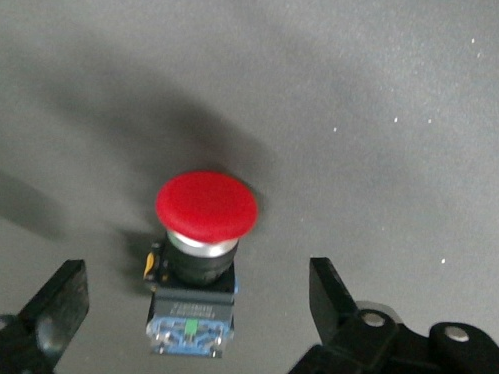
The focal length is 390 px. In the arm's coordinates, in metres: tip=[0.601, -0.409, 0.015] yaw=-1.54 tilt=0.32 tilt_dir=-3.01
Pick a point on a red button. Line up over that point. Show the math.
Red button: at (201, 245)
Where the gripper would land: (199, 284)
Error right in the image ≈ 0.002 m
Error up in the image ≈ 0.029 m
Image right, in the arm's axes = (cos(yaw), sin(yaw)) = (cos(-1.54), sin(-1.54)) = (0.031, -1.000)
Image up, in the arm's axes = (-sin(yaw), cos(yaw)) = (1.000, 0.031)
Move = error right · image right + error up · image up = 0.002 · (0.031, -1.000) + 0.029 · (1.000, 0.031) = (0.029, -0.001) m
Goal = tip + move = (0.601, -0.409) + (0.029, -0.001) = (0.630, -0.410) m
Length of the move = √(0.029² + (-0.001)²) = 0.029 m
Lined up before moving (within 0.02 m)? 0.029 ≥ 0.02, so no
